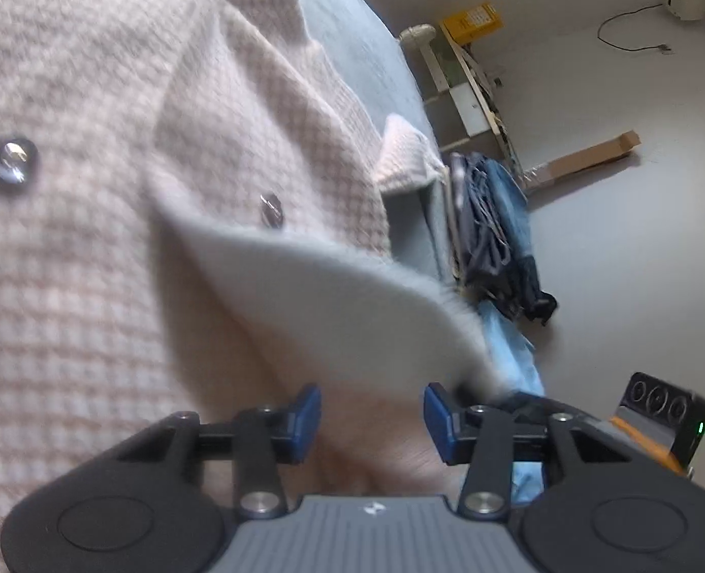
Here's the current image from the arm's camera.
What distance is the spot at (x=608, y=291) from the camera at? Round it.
roughly 1.60 m
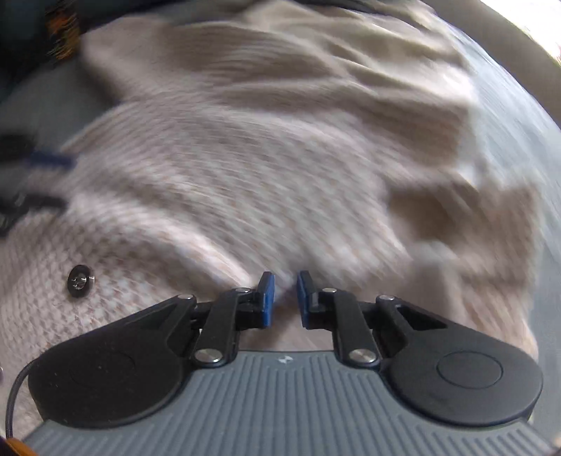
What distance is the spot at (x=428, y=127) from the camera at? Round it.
roughly 0.21 m
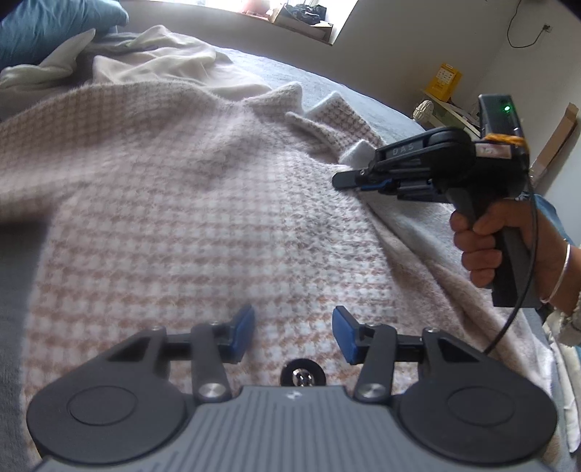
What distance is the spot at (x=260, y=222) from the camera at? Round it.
roughly 0.22 m
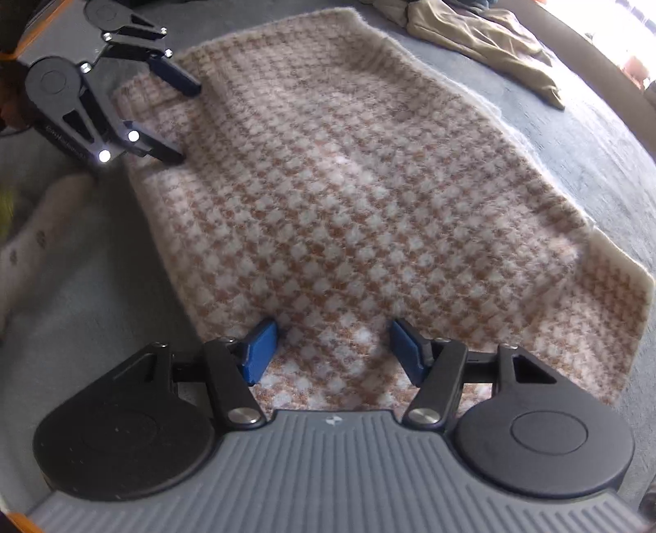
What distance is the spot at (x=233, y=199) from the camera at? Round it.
roughly 0.19 m
